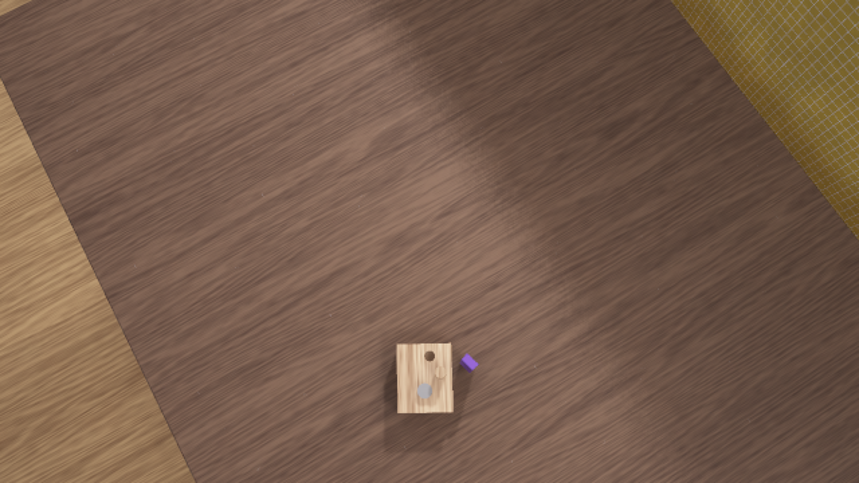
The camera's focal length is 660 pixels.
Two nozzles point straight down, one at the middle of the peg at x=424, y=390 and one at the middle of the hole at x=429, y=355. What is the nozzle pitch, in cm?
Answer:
3.4
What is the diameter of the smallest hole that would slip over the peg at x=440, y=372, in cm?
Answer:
1.1
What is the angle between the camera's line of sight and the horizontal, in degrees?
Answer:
76
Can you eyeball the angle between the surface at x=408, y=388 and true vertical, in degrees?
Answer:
90
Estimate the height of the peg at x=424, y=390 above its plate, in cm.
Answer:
0.7
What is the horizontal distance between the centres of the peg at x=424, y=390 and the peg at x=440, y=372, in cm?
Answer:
2.3
